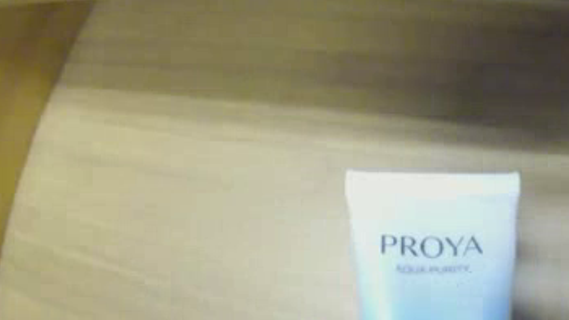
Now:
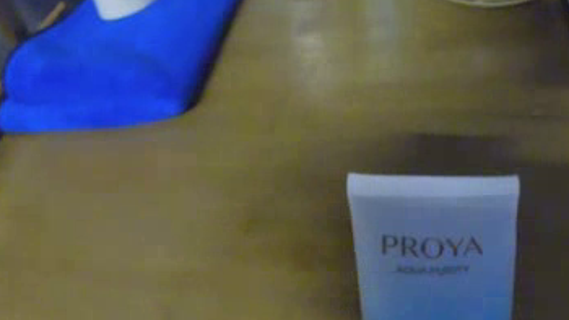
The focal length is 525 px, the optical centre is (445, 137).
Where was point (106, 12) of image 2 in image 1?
out of view
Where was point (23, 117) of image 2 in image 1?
out of view
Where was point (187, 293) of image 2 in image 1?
out of view
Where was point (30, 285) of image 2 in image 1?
out of view
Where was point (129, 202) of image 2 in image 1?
out of view
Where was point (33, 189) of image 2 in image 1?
out of view
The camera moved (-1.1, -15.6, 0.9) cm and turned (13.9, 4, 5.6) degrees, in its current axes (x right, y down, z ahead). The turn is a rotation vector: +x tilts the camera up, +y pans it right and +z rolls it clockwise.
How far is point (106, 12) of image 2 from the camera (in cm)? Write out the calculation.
Same point in image 1: out of view, so can't triangulate
Depth by eye ≈ 27.2 cm
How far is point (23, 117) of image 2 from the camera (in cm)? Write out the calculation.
Same point in image 1: out of view, so can't triangulate
Depth by eye ≈ 22.7 cm
